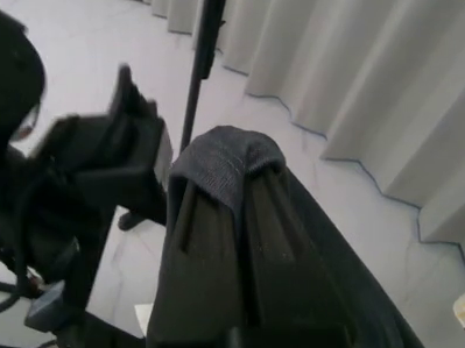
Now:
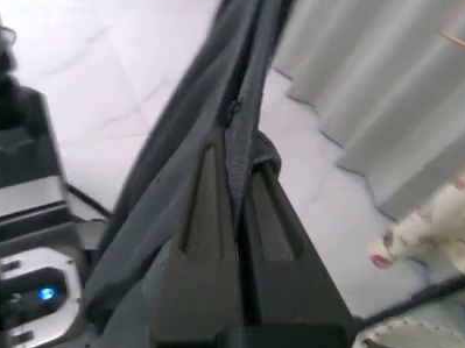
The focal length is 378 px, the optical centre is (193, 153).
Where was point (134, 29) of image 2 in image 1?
[55, 64]
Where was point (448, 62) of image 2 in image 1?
[425, 10]
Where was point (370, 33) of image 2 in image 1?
[322, 1]
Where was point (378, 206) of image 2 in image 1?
[385, 192]
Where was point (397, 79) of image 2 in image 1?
[369, 45]
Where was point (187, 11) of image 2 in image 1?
[111, 28]
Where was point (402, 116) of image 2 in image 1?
[386, 86]
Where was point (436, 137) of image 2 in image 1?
[433, 100]
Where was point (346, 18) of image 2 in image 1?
out of view
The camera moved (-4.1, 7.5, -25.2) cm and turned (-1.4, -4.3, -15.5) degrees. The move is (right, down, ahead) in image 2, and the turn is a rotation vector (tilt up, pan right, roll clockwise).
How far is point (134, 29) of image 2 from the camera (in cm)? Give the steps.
Same point in image 1: (55, 64)
Lens distortion: small
Corrected for the turn = (55, 64) rotated by (1.4, 4.3, 15.5) degrees = (114, 27)
Parallax in x = 114 - 134 = -20 px
Pixels from centre = 114 - 193 = -79 px
Depth = (focal length * move right - pixels from centre * move ahead) / parallax = (378 * (-4.1) - (-79) * (-25.2)) / (-20) = (-1549.8 - 1990.8) / (-20) = -3540.6 / (-20) = 177.0 cm
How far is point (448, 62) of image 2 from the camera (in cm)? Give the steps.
Same point in image 1: (425, 10)
Lens distortion: small
Corrected for the turn = (425, 10) rotated by (1.4, 4.3, 15.5) degrees = (502, 67)
Parallax in x = 502 - 448 = 54 px
Pixels from centre = 502 - 193 = 309 px
Depth = (focal length * move right - pixels from centre * move ahead) / parallax = (378 * (-4.1) - 309 * (-25.2)) / 54 = (-1549.8 - (-7786.8)) / 54 = 6237 / 54 = 115.5 cm
